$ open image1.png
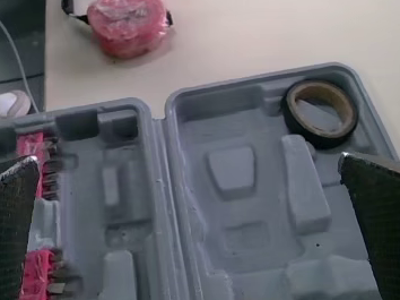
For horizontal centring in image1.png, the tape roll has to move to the left.
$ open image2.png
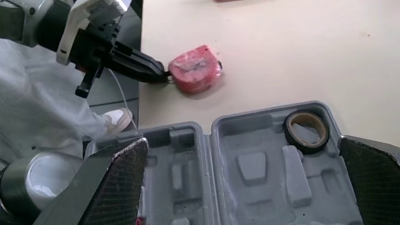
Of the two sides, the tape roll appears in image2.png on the right.
